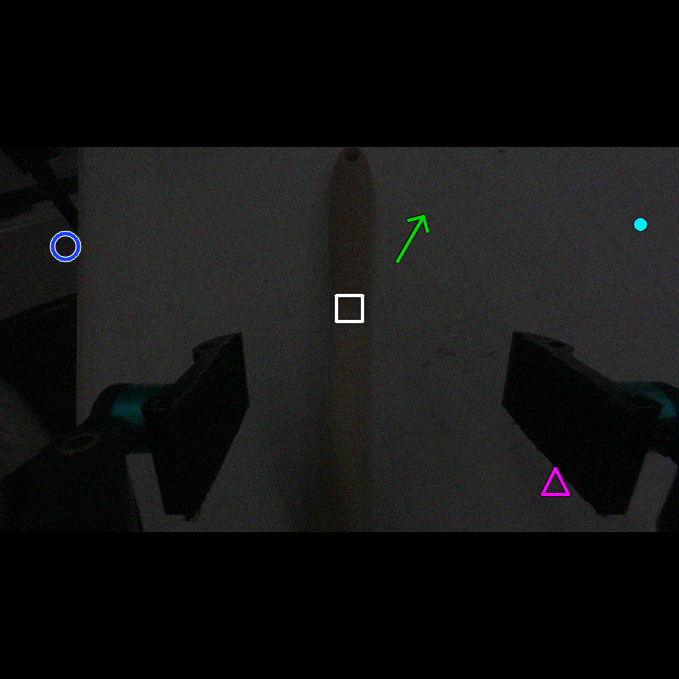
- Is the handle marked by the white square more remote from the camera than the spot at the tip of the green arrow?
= no
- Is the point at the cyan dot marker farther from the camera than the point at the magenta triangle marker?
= yes
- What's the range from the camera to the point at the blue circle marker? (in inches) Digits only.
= 41.2
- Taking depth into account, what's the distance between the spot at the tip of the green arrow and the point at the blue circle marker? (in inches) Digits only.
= 49.0
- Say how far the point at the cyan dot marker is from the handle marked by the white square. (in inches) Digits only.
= 6.2
